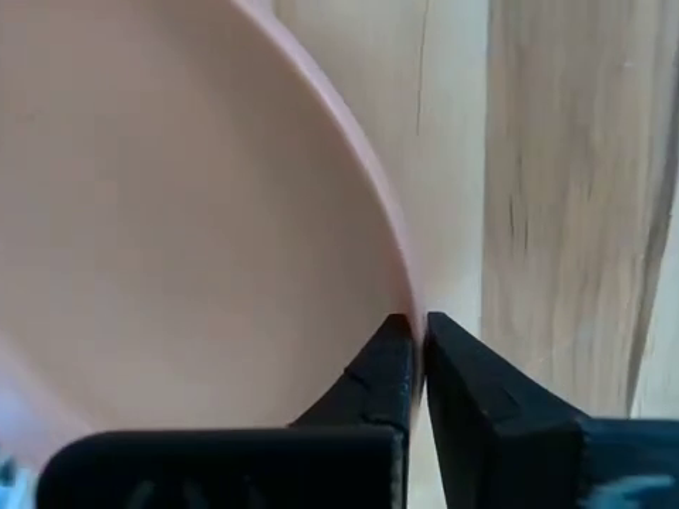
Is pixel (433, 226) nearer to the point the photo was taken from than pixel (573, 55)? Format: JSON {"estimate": false}
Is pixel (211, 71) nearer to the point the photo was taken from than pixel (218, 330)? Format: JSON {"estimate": true}
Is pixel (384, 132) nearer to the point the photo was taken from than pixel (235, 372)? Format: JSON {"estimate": true}
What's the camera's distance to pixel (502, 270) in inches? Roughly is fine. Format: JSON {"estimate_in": 5}
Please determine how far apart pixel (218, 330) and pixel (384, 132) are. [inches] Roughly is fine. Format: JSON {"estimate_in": 3}
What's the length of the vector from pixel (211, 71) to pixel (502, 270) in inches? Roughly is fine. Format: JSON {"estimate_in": 4}
